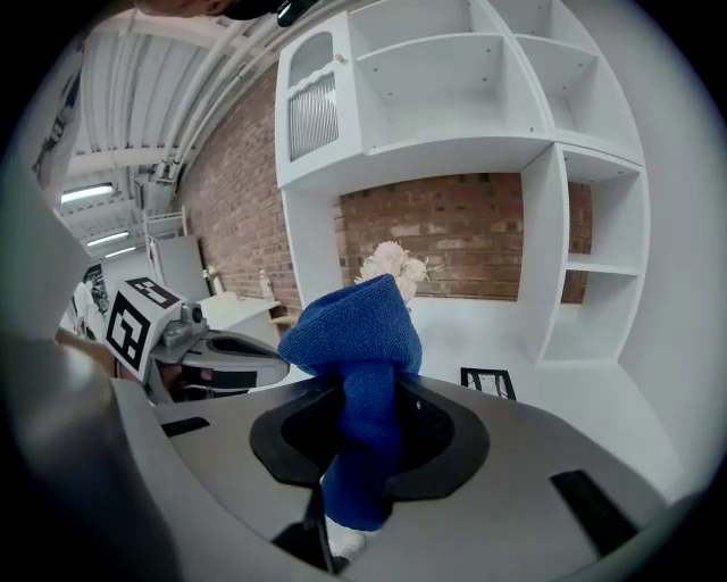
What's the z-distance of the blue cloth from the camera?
about 0.086 m

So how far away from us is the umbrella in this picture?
I don't see any umbrella in this image.

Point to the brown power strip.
No brown power strip in view, so I can't say.

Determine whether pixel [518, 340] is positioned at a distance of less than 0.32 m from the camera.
no

